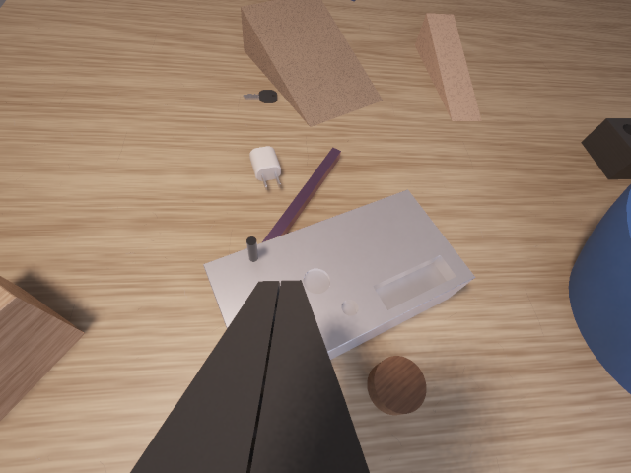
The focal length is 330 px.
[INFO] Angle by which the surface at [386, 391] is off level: 0°
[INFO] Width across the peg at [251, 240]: 0.7 cm
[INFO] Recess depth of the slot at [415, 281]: 1.3 cm
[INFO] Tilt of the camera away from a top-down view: 31°
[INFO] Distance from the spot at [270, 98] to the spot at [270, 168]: 12.4 cm
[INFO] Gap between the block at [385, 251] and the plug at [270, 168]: 7.0 cm
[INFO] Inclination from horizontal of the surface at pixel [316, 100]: 18°
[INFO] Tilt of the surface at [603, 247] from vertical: 15°
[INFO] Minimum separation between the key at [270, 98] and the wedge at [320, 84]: 0.6 cm
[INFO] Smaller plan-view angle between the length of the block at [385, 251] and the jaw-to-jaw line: 25°
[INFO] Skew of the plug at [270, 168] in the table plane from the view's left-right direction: 72°
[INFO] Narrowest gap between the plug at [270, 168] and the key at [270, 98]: 8.8 cm
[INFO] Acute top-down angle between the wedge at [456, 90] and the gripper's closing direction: 84°
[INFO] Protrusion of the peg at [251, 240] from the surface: 2.4 cm
